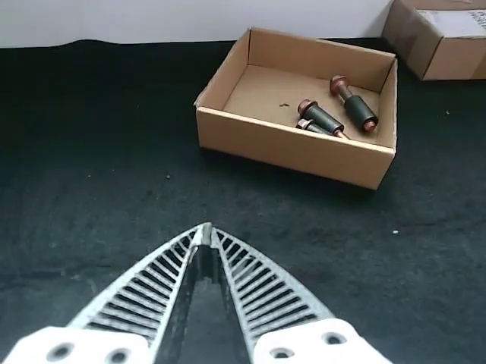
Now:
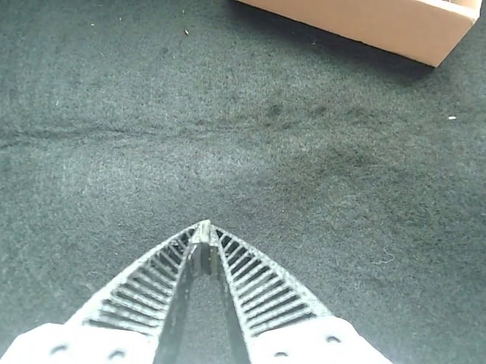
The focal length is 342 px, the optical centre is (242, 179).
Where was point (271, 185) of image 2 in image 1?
hidden
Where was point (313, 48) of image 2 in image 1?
[272, 182]
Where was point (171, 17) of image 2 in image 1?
[156, 164]
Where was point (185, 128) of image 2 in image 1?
hidden
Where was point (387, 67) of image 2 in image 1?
[336, 193]
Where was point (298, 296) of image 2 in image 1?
on the gripper
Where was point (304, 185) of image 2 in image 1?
hidden
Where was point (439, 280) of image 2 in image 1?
out of view
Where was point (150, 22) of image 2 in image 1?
[138, 170]
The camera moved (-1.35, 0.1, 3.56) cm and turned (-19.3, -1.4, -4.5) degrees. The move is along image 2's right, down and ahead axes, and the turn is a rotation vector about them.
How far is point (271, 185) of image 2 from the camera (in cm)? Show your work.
In image 1: hidden, so can't triangulate
Depth ≈ 20.4 cm
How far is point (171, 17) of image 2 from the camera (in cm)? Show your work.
In image 1: (156, 164)
Lens distortion: small
Corrected for the turn = (156, 164) rotated by (19.3, 1.4, 4.5) degrees = (165, 36)
Parallax in y = 36 - 17 = 19 px
Pixels from centre = 36 - 179 = -143 px
Depth = (focal length × move down - pixels from centre × move ahead) / parallax = (342 × 0.1 - (-143) × 3.56) / 19 = (34.2 - (-509.08)) / 19 = 543.28 / 19 = 28.6 cm
